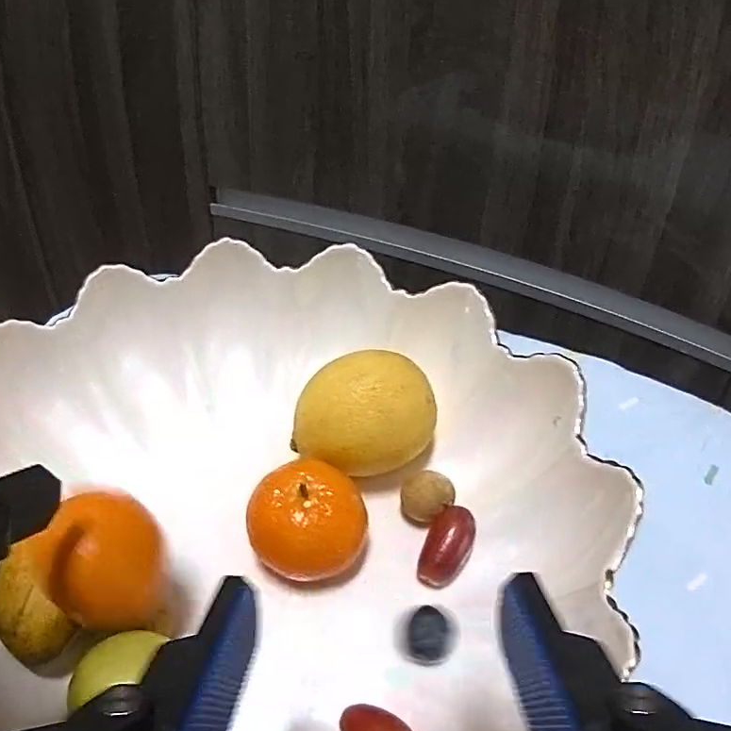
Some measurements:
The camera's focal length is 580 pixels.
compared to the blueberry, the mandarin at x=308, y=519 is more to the left in this shot.
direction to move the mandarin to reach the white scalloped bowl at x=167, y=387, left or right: left
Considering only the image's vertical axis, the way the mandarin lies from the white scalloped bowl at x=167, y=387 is down.
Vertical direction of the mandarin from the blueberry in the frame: up
